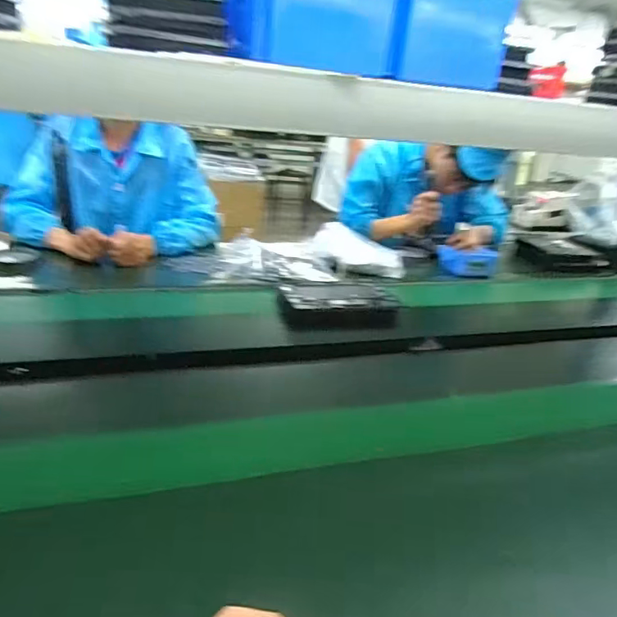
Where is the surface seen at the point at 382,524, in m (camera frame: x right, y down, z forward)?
(0.095, 0.281, 0.650)

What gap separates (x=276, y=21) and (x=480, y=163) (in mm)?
906

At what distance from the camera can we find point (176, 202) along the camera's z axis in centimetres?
143.9

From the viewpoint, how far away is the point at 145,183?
1.384 metres

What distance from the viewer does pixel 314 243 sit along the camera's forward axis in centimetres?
138.1

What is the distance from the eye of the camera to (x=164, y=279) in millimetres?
1294

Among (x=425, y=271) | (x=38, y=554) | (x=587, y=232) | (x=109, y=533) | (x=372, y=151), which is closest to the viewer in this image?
(x=38, y=554)

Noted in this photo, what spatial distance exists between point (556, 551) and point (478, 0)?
0.742 m

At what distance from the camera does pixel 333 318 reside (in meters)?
1.144

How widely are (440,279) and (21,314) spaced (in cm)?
101.8

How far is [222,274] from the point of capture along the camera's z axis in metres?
1.268

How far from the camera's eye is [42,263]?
4.161ft

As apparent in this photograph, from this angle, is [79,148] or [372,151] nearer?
[79,148]

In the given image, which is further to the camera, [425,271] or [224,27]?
[425,271]

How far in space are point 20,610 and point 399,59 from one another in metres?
0.927

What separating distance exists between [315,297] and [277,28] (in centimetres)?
57.7

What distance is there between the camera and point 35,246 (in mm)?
1241

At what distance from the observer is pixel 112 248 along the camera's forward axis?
1.214m

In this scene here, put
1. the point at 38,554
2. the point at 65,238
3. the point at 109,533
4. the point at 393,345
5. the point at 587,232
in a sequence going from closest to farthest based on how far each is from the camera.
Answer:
the point at 38,554
the point at 109,533
the point at 393,345
the point at 65,238
the point at 587,232

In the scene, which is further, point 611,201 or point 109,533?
point 611,201

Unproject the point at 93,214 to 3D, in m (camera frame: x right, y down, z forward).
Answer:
(-0.566, -0.245, 1.355)

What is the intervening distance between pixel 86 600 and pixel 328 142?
2300 millimetres

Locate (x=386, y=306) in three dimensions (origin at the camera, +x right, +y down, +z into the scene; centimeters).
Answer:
(16.6, -0.1, 112.2)
